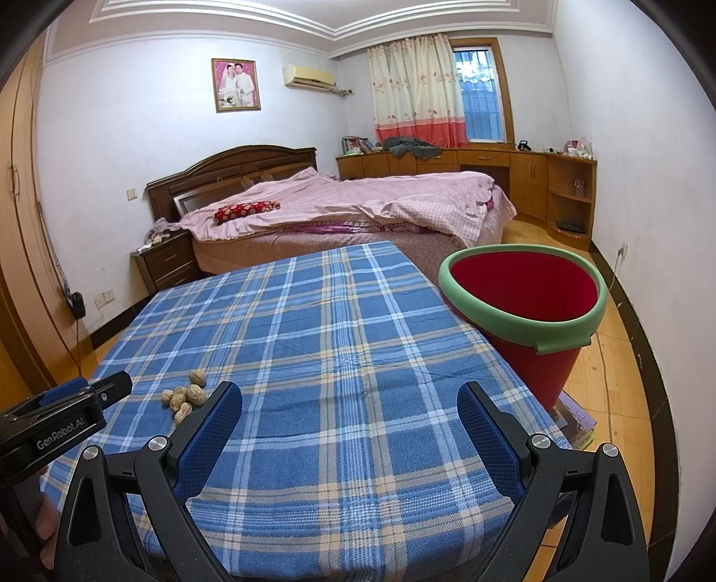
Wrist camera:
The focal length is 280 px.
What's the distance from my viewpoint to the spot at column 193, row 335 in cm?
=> 35.9 centimeters.
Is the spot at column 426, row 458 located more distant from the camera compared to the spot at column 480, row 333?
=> No.
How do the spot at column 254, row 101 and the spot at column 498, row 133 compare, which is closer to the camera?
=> The spot at column 254, row 101.
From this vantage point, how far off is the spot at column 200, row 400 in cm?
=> 23.3 centimeters.
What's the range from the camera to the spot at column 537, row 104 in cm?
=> 201.3 centimeters.
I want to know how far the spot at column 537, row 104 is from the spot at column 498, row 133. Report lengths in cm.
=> 72.0 centimeters.
